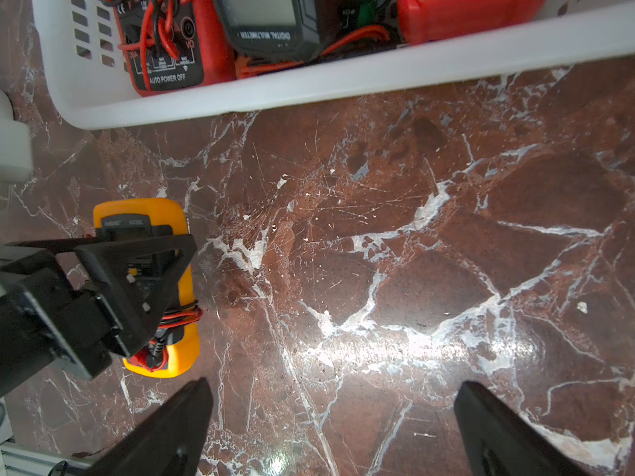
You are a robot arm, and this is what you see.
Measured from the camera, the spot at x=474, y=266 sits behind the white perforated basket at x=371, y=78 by 8 centimetres.
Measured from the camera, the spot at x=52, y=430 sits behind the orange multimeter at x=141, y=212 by 27 centimetres.
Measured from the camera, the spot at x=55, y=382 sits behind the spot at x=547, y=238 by 29 centimetres.
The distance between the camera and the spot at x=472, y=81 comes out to 18 centimetres.
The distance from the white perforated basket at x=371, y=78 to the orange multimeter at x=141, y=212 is 19 centimetres.
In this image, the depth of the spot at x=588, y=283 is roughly 17 centimetres.
